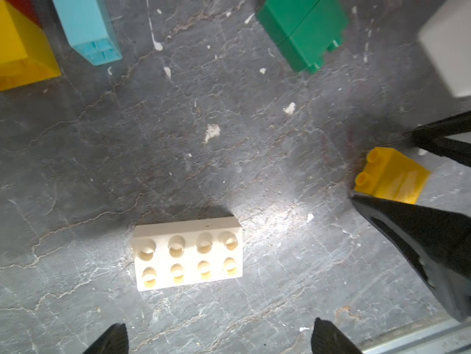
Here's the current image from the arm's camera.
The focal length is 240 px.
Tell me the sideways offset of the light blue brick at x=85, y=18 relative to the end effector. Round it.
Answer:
2 inches to the left
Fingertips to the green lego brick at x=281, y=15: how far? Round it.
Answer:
6 inches
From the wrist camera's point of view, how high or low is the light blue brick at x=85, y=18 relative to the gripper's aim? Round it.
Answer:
4 inches up
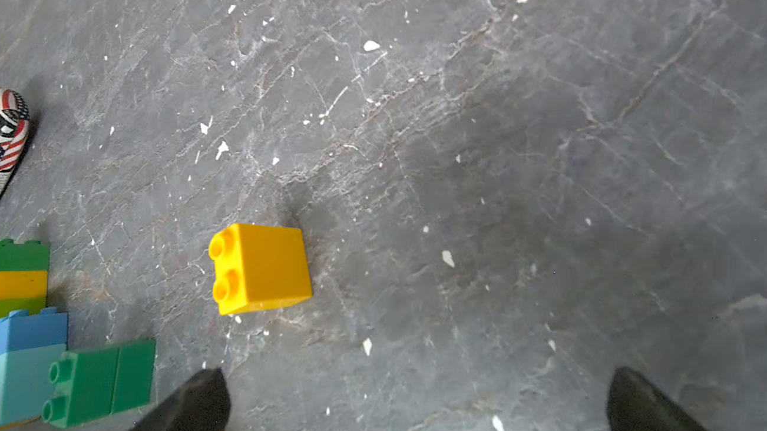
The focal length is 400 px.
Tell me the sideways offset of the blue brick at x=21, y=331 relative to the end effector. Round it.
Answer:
10 inches to the left
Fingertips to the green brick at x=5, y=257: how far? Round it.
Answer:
14 inches
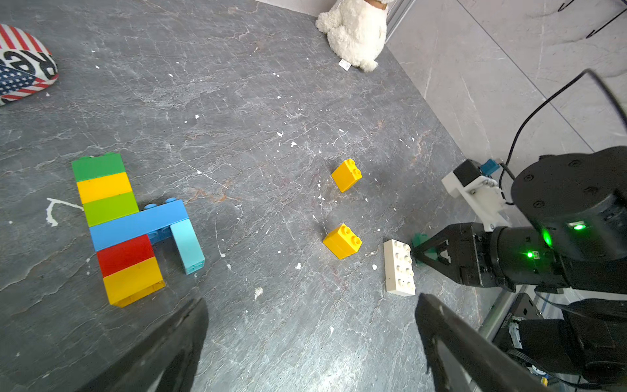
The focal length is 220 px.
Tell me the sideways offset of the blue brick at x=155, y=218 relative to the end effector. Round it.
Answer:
5 inches to the left
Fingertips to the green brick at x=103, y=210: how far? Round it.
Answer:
7 inches
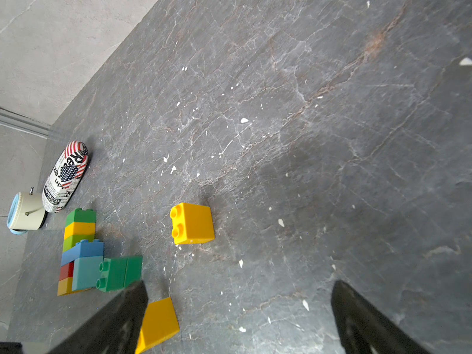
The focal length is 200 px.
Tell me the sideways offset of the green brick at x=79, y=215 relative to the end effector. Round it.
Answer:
10 inches to the left
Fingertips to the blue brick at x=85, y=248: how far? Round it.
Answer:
12 inches
